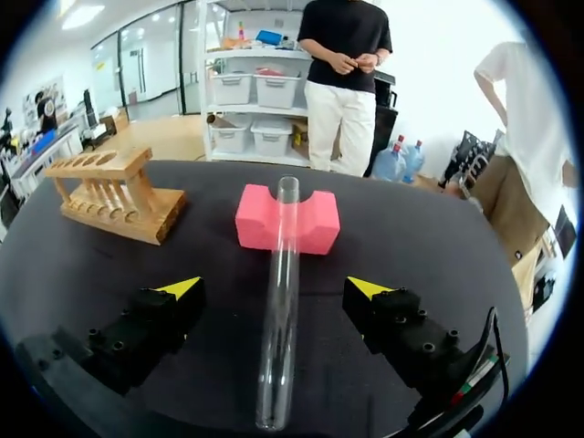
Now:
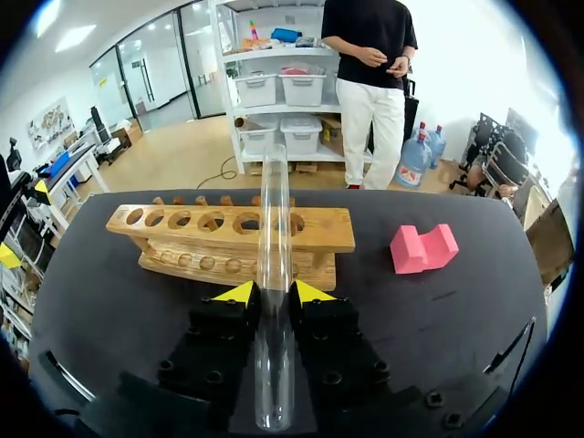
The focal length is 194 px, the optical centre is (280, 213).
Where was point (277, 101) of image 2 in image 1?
[250, 101]
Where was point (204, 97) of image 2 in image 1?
[193, 94]
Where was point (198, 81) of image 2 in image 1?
[189, 78]
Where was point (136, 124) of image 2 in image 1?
[124, 113]
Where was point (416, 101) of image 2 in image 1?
[395, 113]
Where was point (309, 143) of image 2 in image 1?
[278, 145]
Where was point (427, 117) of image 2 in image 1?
[406, 130]
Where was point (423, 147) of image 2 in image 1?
[397, 158]
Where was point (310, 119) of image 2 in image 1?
[282, 122]
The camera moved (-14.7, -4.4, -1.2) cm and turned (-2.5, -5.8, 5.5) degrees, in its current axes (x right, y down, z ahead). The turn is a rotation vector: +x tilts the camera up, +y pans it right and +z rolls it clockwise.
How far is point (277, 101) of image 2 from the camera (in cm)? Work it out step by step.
Same point in image 1: (250, 101)
Lens distortion: too large to triangulate
Estimated depth: about 119.8 cm
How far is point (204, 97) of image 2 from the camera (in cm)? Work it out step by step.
Same point in image 1: (193, 94)
Lens distortion: too large to triangulate
Estimated depth: about 272.1 cm
